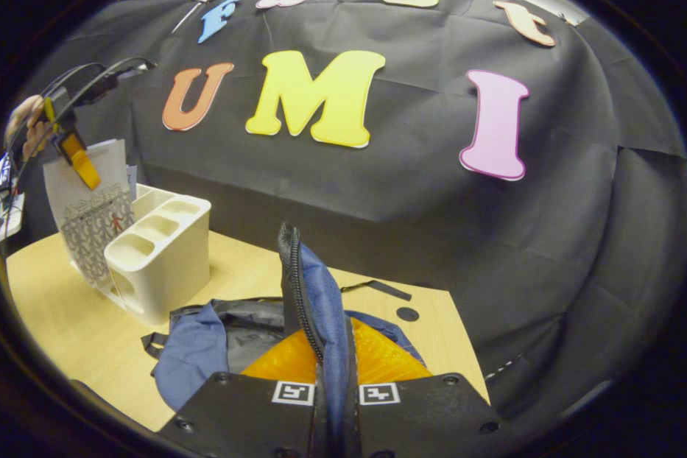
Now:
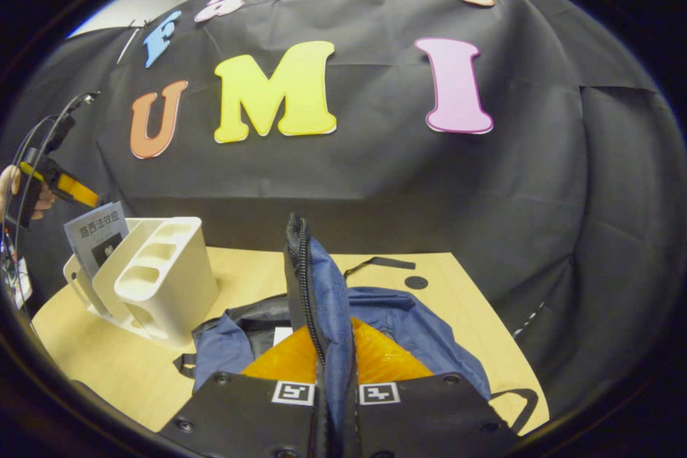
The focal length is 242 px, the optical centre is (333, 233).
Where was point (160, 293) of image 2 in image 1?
[149, 267]
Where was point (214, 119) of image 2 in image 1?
[250, 108]
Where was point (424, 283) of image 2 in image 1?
[415, 316]
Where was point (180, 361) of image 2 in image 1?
[148, 338]
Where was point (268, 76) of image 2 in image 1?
[313, 77]
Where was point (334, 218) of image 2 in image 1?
[342, 233]
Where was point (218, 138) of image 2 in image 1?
[249, 127]
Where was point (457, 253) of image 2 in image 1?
[454, 293]
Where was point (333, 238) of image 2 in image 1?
[336, 253]
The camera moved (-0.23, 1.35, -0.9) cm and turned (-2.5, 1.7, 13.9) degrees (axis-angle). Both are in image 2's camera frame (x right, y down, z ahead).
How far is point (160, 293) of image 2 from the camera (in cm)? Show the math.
Same point in image 1: (149, 267)
Lens distortion: too large to triangulate
Depth: about 26.6 cm
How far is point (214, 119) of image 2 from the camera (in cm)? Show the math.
Same point in image 1: (250, 108)
Lens distortion: too large to triangulate
Depth: about 55.9 cm
